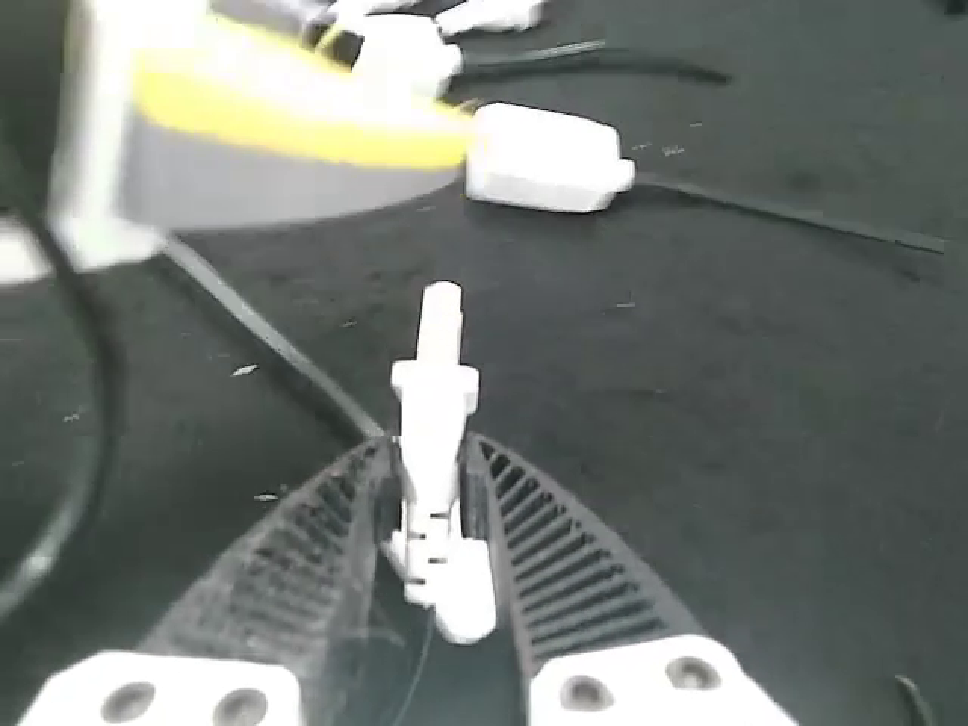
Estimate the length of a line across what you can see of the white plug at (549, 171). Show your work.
True size ≈ 3.2 cm
Endpoints: (544, 208), (559, 114)
Size in the image = sqrt((559 - 544)^2 + (208 - 114)^2) = 95 px
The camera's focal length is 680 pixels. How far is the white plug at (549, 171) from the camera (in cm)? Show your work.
Distance = focal length * true size / size in the image = 680 * 3.2 / 95 = 22.9 cm
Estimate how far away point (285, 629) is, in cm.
7.5
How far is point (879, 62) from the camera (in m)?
0.311
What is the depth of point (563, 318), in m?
0.231
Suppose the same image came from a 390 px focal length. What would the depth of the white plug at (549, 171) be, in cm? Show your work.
Distance = focal length * true size / size in the image = 390 * 3.2 / 95 = 13.1 cm
